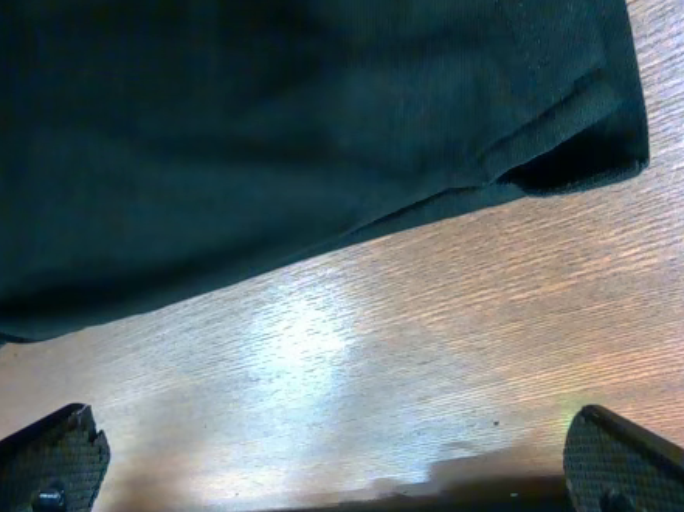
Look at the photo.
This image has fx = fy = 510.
the black fabric near <132, 134> alignment move from the tool axis:
8.2 centimeters to the left, 2.8 centimeters up.
end effector to the black fabric near <132, 134> axial:
13.1 centimeters.
